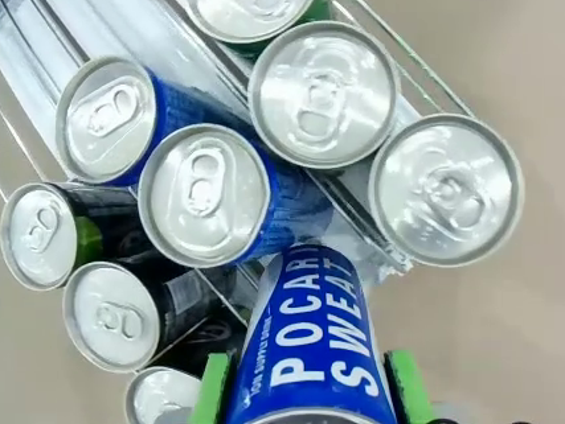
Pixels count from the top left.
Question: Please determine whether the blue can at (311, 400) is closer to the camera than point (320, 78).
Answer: yes

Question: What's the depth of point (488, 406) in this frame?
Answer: 28.8 cm

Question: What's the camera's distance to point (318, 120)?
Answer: 16.0 cm

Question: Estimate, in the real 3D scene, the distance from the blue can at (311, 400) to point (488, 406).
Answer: 24.9 cm

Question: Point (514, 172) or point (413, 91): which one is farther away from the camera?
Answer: point (413, 91)

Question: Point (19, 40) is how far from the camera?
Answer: 34.4 cm

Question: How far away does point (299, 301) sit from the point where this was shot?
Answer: 15.0 cm

